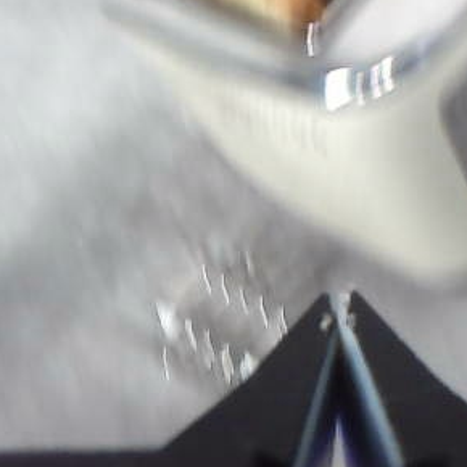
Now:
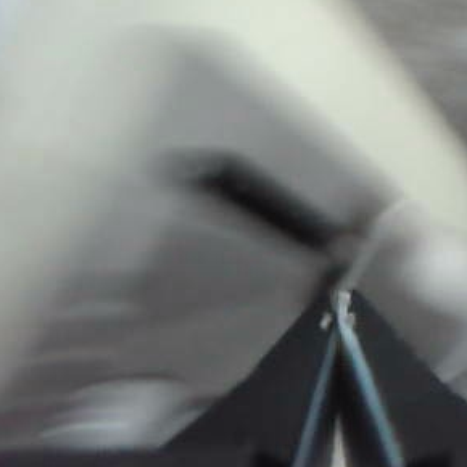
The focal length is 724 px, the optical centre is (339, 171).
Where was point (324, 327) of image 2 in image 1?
on the gripper
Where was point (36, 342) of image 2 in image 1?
out of view
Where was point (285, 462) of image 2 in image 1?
on the gripper
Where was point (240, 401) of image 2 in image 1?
on the gripper
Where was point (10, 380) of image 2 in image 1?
out of view
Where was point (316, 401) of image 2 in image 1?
on the gripper
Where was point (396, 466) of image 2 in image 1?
on the gripper
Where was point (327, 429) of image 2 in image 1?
on the gripper
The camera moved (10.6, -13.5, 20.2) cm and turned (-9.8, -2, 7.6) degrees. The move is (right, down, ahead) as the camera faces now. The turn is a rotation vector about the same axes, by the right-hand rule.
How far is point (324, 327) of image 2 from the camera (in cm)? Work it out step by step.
Match in image 1: it moves with the camera, so can't triangulate
Depth ≈ 11.3 cm
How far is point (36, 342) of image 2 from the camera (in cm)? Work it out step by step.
Match in image 1: out of view, so can't triangulate
Depth ≈ 9.9 cm
